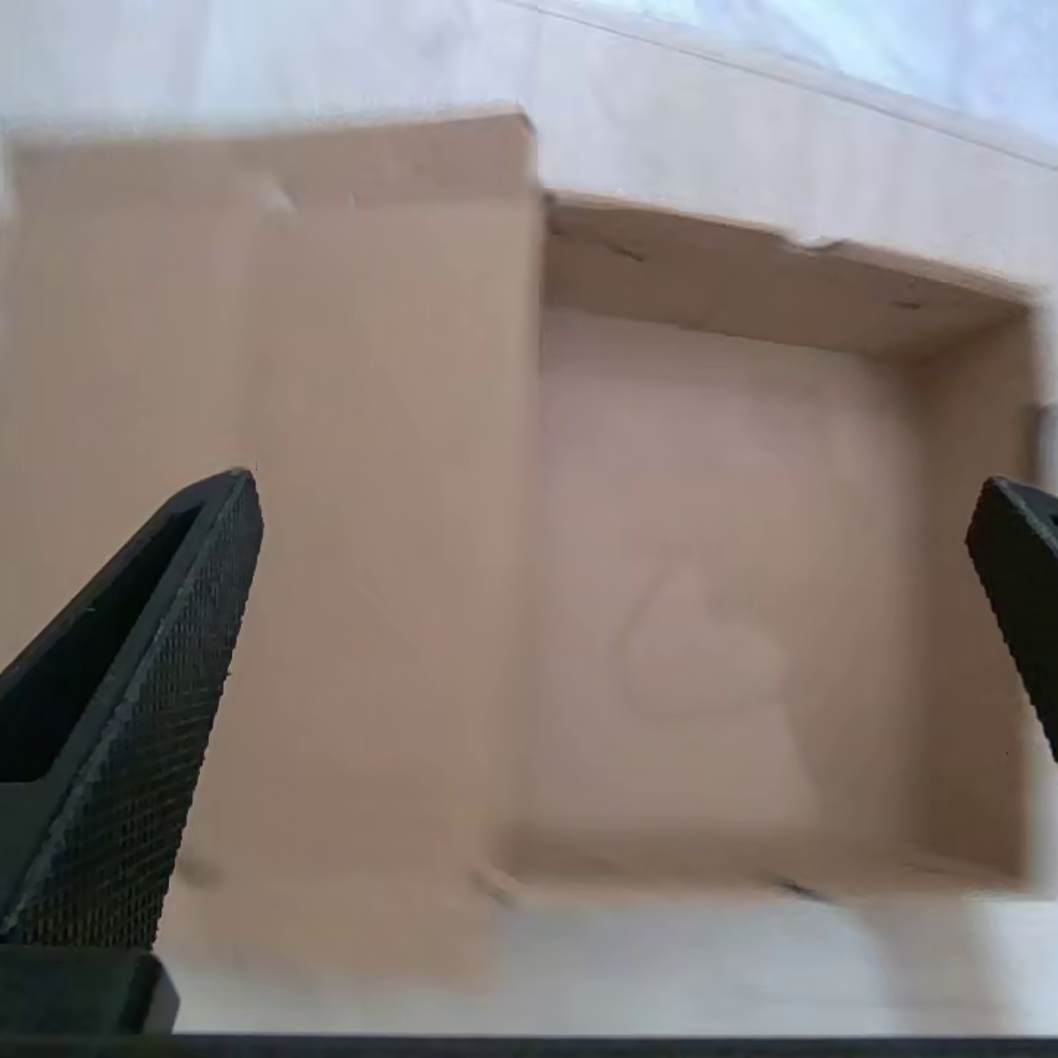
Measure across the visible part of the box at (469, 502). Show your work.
Actual size ~ 42.5 cm
Edges: (457, 974), (479, 116)
Size in pixels = sqrt((479 - 457)**2 + (974 - 116)**2) = 858 px
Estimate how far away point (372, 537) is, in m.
0.484
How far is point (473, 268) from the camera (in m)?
0.491
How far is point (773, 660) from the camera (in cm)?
62.3
